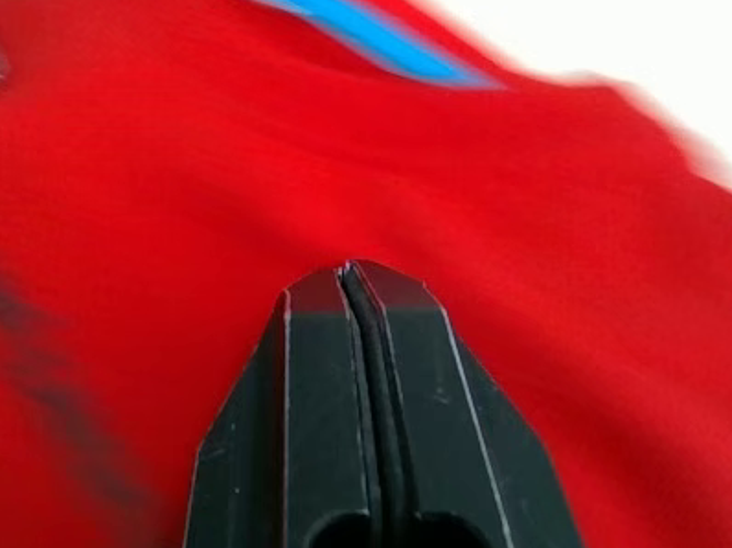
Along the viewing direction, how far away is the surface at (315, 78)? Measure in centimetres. Around 14 centimetres.
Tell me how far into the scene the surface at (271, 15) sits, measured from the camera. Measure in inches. It's about 6 inches away.
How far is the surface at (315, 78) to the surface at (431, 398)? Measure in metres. Around 0.10 metres, point to point.
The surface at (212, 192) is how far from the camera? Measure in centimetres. 11 centimetres or so.
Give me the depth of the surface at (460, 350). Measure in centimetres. Somewhere near 7 centimetres.
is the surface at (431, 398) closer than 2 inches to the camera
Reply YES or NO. NO
